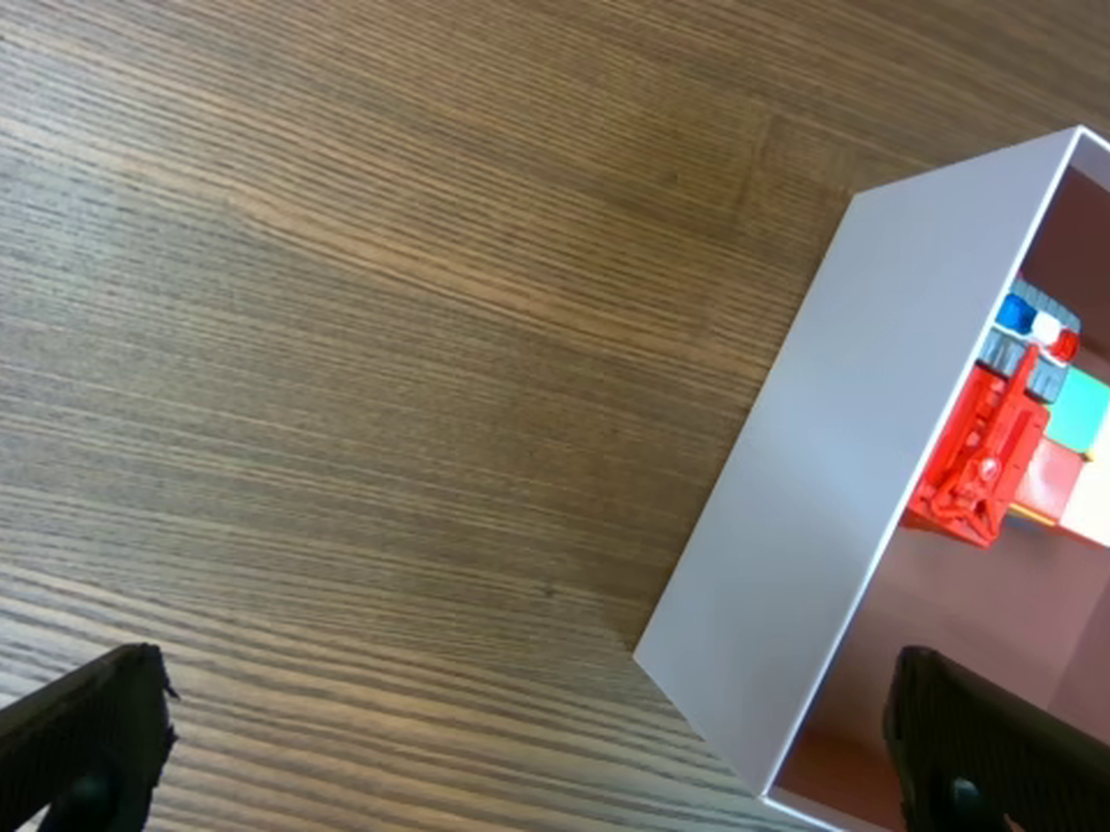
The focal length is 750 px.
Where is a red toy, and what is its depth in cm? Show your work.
Location: (1000, 419)
Edge pixels: (947, 533), (1030, 344)
Apparent size = √((1030 − 947)² + (533 − 344)²) = 206 px
Actual size ≈ 5.8 cm
Distance from the camera = focal length × actual size ÷ apparent size = 750 × 5.8 ÷ 206 = 21.1 cm
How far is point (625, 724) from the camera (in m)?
0.277
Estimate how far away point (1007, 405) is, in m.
0.214
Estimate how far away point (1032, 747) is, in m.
0.069
